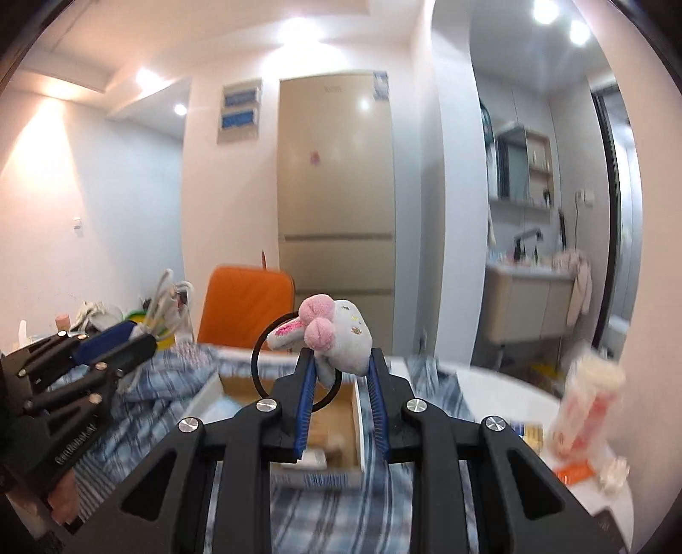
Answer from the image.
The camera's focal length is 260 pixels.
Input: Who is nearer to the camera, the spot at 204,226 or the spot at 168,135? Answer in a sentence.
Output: Comparing the spot at 204,226 with the spot at 168,135, the nearer to the camera is the spot at 204,226.
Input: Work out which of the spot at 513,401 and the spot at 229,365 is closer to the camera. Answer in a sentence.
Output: Of the spot at 229,365 and the spot at 513,401, the one nearer the lens is the spot at 513,401.
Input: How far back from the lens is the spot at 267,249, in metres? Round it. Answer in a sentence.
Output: From the look of it, the spot at 267,249 is 1.7 metres from the camera.
